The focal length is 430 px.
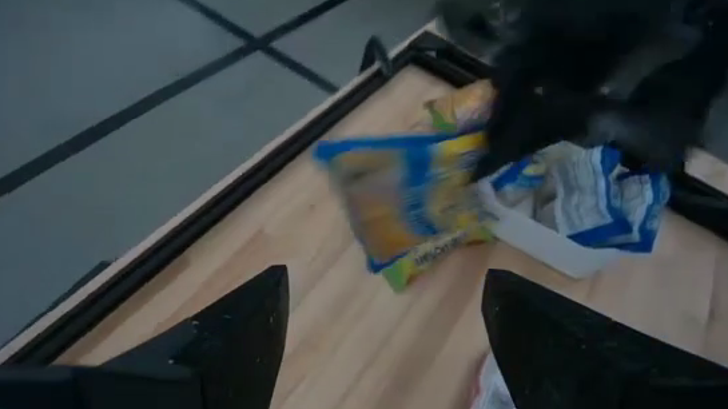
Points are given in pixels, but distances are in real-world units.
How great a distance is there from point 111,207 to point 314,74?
109.2 cm

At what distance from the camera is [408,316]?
0.46 meters

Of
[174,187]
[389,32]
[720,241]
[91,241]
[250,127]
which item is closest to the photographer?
[720,241]

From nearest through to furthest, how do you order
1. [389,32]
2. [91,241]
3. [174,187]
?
1. [91,241]
2. [174,187]
3. [389,32]

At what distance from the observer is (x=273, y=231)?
0.48 metres

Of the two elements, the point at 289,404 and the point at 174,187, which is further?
the point at 174,187

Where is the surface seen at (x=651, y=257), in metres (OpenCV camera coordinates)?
(0.379, 0.070, 0.575)

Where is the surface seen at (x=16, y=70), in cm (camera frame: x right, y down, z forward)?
(-139.7, -54.0, 169.5)

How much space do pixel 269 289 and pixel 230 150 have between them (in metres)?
1.67

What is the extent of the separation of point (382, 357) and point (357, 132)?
313 millimetres

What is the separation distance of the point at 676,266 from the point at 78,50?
87.17 inches

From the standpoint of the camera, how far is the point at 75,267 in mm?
1255

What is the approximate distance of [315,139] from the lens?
0.58 metres

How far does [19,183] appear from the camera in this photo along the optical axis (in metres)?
1.39

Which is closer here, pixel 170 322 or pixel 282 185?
pixel 170 322

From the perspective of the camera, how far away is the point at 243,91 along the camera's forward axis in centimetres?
188.8

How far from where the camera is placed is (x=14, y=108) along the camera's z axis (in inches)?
62.03

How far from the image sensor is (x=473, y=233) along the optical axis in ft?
1.69

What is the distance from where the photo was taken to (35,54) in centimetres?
176.9

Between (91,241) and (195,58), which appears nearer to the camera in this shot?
(91,241)

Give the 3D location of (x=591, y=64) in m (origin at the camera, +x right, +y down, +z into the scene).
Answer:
(0.127, -0.078, 0.245)

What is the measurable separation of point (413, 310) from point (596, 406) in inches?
15.88

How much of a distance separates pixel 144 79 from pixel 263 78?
0.50 meters
